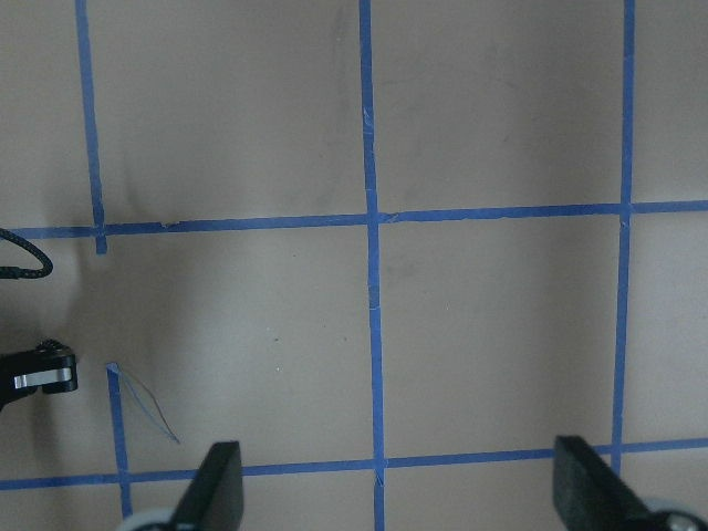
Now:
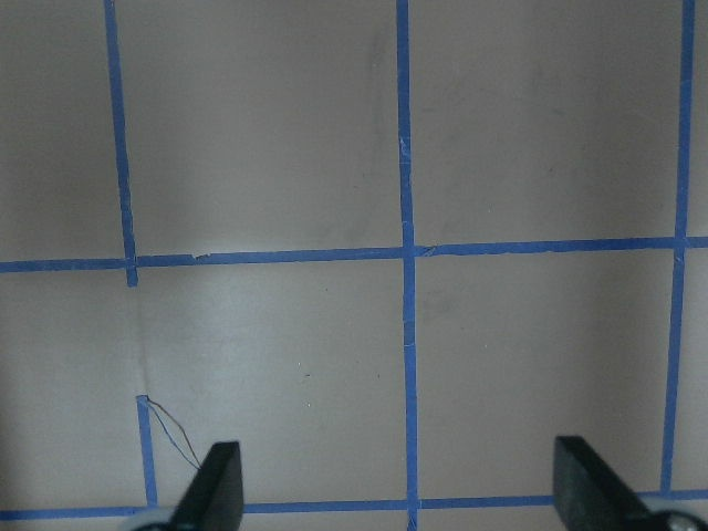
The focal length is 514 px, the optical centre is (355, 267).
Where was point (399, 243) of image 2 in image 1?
[364, 210]
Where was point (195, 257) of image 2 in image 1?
[164, 225]
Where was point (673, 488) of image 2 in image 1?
[624, 441]
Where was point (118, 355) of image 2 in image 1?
[88, 323]
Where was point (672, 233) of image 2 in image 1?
[618, 200]
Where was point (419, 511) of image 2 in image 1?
[386, 470]
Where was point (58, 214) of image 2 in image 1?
[25, 182]
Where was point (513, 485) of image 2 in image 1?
[475, 442]
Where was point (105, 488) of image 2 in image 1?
[75, 457]
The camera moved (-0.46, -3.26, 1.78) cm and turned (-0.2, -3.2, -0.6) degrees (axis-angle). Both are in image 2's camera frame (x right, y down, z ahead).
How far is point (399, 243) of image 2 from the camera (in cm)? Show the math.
In image 1: (364, 210)
Lens distortion: small
Corrected for the turn = (364, 210) rotated by (0.2, 3.2, 0.6) degrees = (393, 208)
Disparity in y = 208 − 243 = -35 px
Pixels from centre = 208 − 267 = -59 px
Depth = (focal length × move down − pixels from centre × move ahead) ÷ disparity = (514 × (-3.26) − (-59) × 1.78) ÷ (-35) = (-1675.64 − (-105.02)) ÷ (-35) = -1570.62 ÷ (-35) = 44.9 cm
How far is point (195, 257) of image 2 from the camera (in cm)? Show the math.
In image 1: (164, 225)
Lens distortion: small
Corrected for the turn = (164, 225) rotated by (0.2, 3.2, 0.6) degrees = (196, 222)
Disparity in y = 222 − 257 = -35 px
Pixels from centre = 222 − 267 = -45 px
Depth = (focal length × move down − pixels from centre × move ahead) ÷ disparity = (514 × (-3.26) − (-45) × 1.78) ÷ (-35) = (-1675.64 − (-80.1)) ÷ (-35) = -1595.54 ÷ (-35) = 45.6 cm
